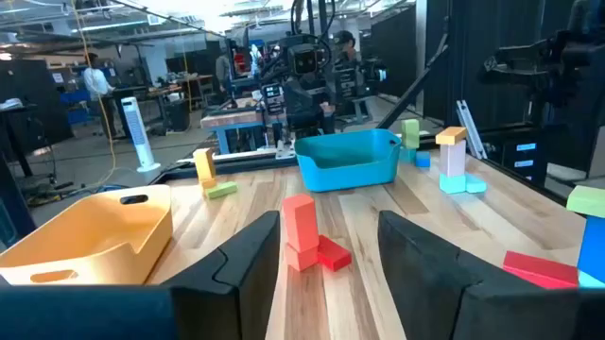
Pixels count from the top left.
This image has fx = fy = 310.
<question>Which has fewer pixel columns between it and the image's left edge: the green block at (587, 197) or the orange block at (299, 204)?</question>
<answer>the orange block</answer>
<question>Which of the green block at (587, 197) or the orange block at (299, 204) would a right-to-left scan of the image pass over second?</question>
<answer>the orange block</answer>
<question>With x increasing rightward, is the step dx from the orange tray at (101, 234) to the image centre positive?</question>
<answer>yes</answer>
